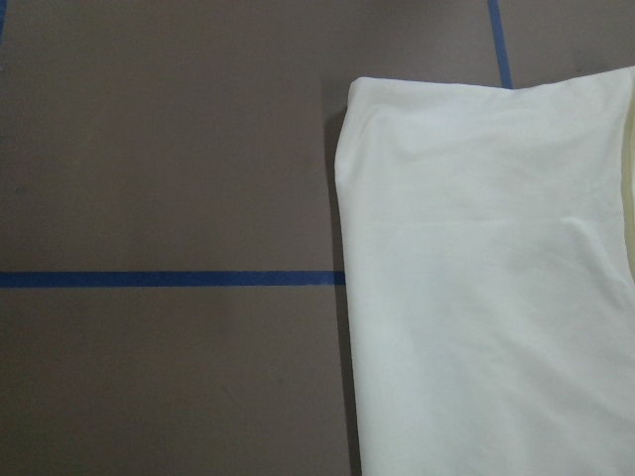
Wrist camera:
[INFO] camera-to-surface at (42, 357) distance: 277 mm
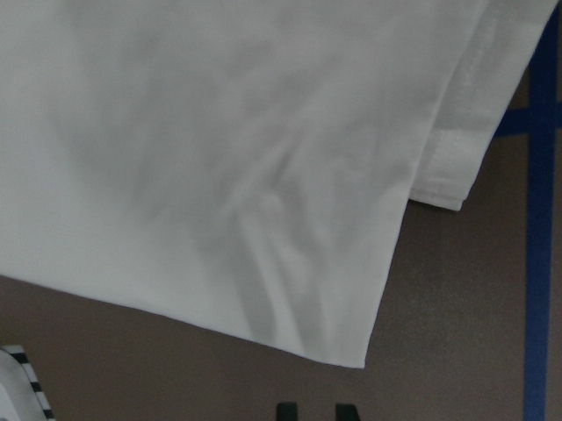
[INFO] camera-to-surface at (381, 127) distance: 172 mm
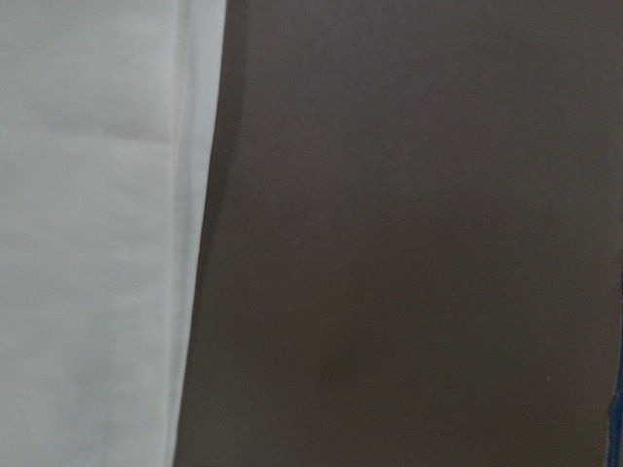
[INFO] camera-to-surface at (266, 413) distance: 179 mm
